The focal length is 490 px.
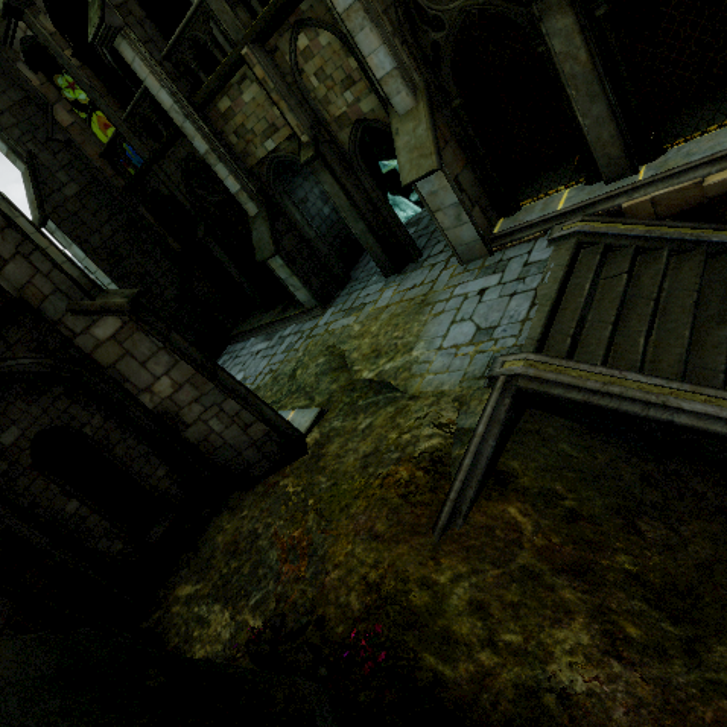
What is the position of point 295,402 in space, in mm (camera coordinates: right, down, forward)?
(-1698, 986, 11763)

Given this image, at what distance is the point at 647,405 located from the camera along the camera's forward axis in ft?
23.6

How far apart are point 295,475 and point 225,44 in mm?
13242

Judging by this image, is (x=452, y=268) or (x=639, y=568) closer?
(x=639, y=568)

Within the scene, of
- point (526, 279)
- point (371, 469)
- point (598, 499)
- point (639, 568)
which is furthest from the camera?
point (526, 279)

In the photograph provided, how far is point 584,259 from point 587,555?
5759mm

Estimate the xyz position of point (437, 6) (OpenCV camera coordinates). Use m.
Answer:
(1.30, -6.59, 9.72)

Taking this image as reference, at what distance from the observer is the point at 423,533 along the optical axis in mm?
6442

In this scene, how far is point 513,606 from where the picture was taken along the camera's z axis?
18.2 ft

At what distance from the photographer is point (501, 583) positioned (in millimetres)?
5794

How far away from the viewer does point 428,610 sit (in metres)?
5.55

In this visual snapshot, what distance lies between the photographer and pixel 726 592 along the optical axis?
591 cm

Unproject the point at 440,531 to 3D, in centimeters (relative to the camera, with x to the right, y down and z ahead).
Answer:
(98, 222, 637)

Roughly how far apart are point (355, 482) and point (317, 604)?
2079 mm

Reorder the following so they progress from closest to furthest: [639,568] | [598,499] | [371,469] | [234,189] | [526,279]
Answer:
[639,568], [598,499], [371,469], [526,279], [234,189]

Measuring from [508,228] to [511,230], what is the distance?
15 cm

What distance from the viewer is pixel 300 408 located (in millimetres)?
11270

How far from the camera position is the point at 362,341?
12.4 m

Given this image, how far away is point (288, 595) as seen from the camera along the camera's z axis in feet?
21.7

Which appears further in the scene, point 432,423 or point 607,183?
point 607,183

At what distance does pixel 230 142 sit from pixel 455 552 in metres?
12.6

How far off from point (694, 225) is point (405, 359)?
5.58m

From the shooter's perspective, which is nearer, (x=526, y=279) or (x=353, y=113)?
(x=526, y=279)
